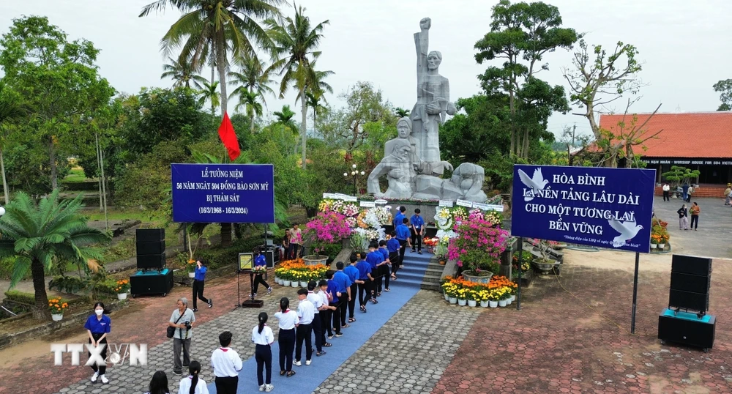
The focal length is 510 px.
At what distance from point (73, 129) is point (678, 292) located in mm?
25223

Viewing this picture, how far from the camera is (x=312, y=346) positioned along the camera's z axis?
9.85 m

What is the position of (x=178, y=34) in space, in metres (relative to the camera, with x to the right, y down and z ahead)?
(-8.36, -7.22, 22.88)

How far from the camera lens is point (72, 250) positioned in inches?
464

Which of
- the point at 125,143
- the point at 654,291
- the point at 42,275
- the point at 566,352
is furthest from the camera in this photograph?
the point at 125,143

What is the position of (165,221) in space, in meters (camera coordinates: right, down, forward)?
(-7.29, 0.89, 18.70)

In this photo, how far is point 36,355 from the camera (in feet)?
32.9

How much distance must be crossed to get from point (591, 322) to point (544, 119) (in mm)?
20489

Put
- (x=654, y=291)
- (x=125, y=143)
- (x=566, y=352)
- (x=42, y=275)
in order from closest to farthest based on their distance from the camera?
(x=566, y=352), (x=42, y=275), (x=654, y=291), (x=125, y=143)

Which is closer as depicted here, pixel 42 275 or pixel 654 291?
pixel 42 275

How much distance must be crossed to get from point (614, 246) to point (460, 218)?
16.9 ft

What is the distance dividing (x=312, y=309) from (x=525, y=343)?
4.55 meters

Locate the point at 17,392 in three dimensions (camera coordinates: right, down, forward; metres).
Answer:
(-5.72, 3.22, 8.45)

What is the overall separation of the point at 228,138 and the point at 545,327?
10637 mm

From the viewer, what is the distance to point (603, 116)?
4469 cm

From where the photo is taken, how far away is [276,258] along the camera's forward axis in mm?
18016

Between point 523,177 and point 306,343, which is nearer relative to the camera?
point 306,343

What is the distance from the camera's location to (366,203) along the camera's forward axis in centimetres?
1814

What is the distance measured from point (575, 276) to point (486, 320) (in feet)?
18.7

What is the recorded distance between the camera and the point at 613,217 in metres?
11.1

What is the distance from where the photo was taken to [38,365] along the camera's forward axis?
9.57m

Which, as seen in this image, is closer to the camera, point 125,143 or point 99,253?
point 99,253

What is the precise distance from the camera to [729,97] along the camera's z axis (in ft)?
191
